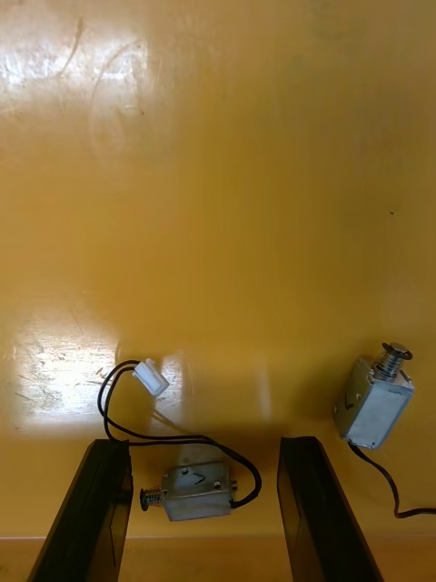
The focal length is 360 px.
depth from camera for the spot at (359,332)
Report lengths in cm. 8.8
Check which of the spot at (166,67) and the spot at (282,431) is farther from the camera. spot at (282,431)
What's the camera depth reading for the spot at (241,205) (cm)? 7.5
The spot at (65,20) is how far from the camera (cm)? 6.2
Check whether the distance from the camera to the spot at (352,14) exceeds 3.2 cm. Yes
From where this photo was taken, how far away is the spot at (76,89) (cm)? 6.6
